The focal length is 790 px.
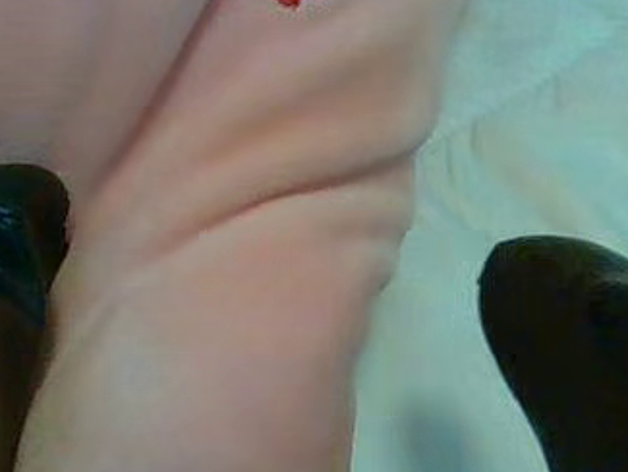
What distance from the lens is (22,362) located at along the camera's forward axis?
0.256 ft

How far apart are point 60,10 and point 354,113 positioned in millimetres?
46

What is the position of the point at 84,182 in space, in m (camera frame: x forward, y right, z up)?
(0.102, -0.031, 0.007)

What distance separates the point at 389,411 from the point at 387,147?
0.04 meters

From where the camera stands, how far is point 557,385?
93 mm

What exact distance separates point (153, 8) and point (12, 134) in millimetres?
26

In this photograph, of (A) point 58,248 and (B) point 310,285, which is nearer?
(A) point 58,248

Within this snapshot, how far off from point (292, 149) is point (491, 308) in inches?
1.34

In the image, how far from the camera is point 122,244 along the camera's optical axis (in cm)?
9.9

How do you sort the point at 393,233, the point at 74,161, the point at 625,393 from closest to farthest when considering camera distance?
the point at 625,393 → the point at 74,161 → the point at 393,233

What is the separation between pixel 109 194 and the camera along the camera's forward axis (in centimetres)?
10.2

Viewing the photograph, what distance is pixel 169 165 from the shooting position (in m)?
0.11

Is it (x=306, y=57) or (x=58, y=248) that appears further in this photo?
(x=306, y=57)

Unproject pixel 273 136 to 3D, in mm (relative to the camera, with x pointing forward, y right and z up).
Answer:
(110, -6, 14)

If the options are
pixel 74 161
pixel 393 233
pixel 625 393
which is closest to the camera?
pixel 625 393

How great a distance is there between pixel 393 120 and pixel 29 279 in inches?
2.87

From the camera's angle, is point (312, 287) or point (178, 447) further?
point (312, 287)

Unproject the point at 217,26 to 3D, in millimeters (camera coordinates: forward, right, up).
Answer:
(108, -14, 30)

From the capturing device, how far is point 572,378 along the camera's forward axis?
0.293 feet

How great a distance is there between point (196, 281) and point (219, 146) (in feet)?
0.07

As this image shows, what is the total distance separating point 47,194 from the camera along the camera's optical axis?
84mm

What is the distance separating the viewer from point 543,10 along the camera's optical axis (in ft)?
0.74

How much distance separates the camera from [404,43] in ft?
0.42
